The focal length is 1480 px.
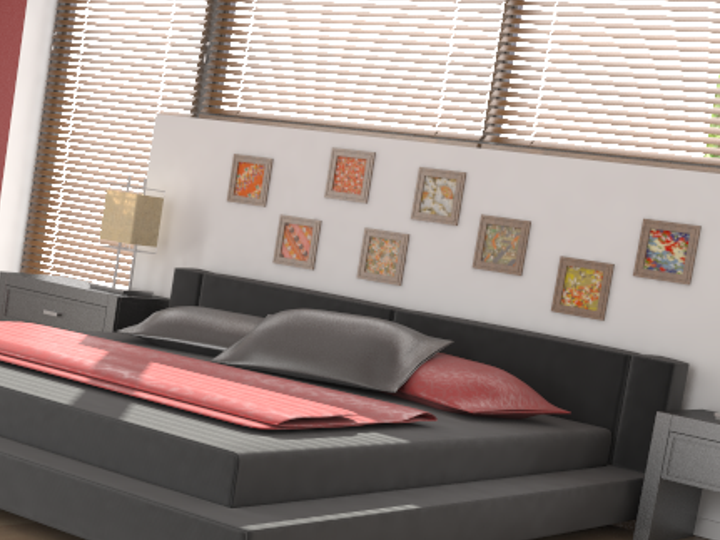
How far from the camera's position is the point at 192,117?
20.9 ft

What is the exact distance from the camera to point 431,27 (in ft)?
20.0

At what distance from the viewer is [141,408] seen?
12.3ft

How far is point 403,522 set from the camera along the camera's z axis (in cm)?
362

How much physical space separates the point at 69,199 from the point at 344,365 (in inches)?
105

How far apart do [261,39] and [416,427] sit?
2.83 m

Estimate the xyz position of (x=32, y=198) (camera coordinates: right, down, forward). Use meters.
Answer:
(-1.63, -0.36, 7.28)

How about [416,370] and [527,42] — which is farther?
[527,42]

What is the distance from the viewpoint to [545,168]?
5488 millimetres

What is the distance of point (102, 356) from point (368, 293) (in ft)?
5.71

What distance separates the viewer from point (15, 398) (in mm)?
3682

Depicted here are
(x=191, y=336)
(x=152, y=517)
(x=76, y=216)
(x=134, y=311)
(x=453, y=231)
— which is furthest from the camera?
(x=76, y=216)

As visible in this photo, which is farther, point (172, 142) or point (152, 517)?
point (172, 142)

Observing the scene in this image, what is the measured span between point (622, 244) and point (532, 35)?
1.05 metres

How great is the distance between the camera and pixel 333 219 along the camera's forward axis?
19.5 feet

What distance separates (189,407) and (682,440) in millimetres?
1708

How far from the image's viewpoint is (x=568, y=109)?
575cm

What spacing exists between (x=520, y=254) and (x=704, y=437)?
1.12 m

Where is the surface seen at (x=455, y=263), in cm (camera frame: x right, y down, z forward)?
(35, -2, 565)

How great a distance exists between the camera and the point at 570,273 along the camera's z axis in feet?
17.7

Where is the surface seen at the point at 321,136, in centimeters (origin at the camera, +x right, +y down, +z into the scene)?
(-16, -53, 601)

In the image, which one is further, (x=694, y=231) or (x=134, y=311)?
(x=134, y=311)

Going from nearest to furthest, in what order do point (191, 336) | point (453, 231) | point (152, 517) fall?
point (152, 517) → point (191, 336) → point (453, 231)
